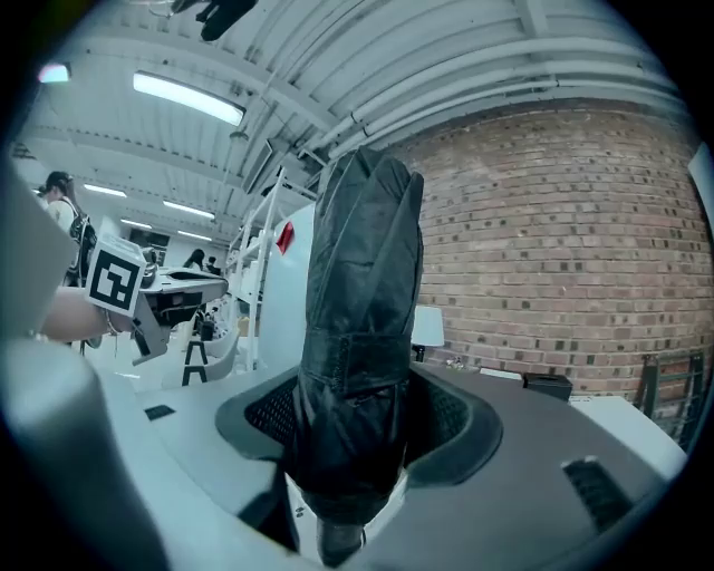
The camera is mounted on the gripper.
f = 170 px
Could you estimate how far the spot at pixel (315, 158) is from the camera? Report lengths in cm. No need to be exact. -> 149 cm
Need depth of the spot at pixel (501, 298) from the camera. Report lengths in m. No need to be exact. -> 0.65 m
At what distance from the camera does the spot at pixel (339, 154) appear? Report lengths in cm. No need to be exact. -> 138 cm
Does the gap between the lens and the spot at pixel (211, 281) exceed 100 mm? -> yes
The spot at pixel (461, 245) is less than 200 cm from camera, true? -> yes
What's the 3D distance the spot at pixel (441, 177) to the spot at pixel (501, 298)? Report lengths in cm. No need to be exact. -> 81 cm
